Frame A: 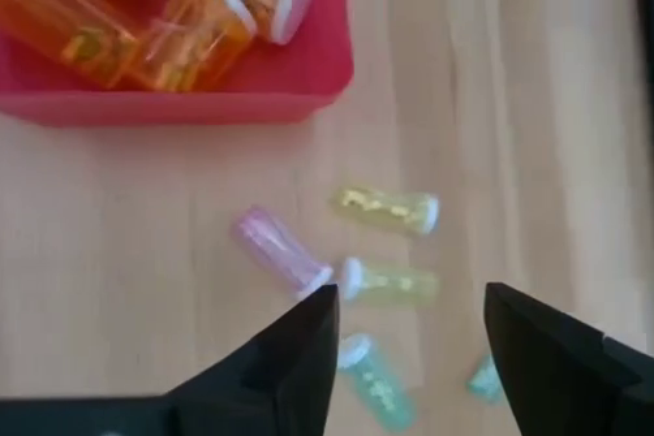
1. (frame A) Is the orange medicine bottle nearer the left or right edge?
left
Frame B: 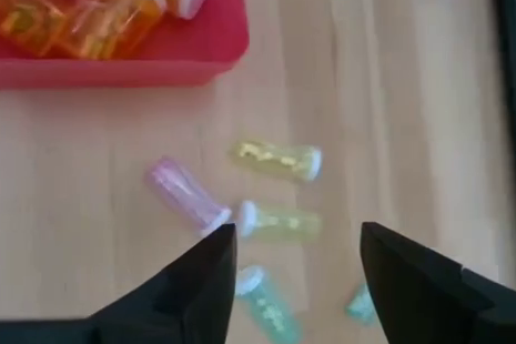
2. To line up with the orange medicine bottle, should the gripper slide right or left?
left
